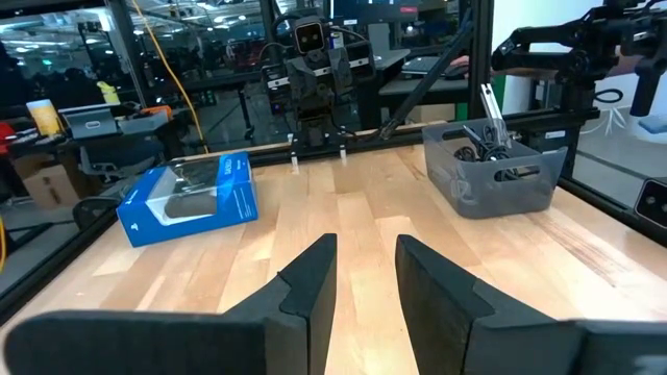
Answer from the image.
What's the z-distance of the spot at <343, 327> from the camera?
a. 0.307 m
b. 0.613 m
a. 0.307 m
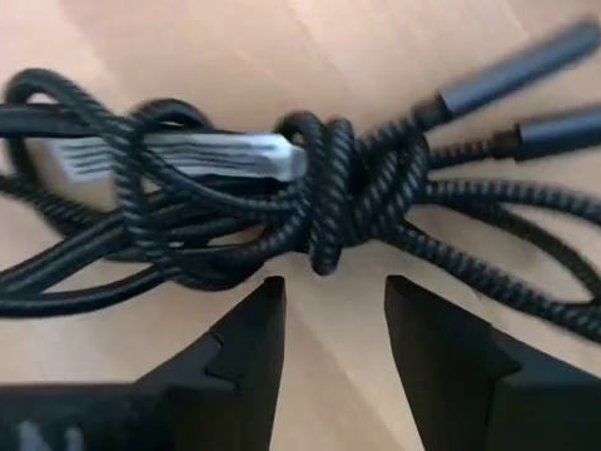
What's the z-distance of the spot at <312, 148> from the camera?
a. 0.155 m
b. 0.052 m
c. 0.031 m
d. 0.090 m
d. 0.090 m
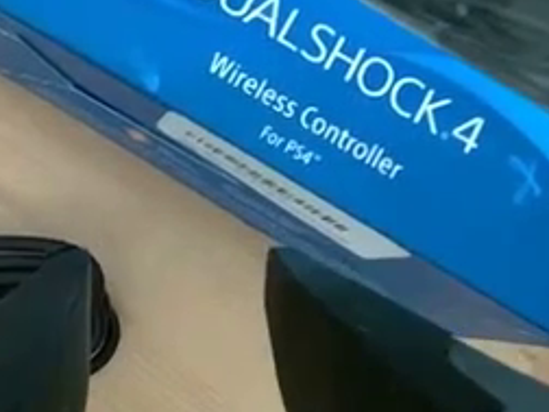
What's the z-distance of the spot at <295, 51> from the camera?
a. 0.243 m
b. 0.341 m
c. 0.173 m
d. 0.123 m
c. 0.173 m
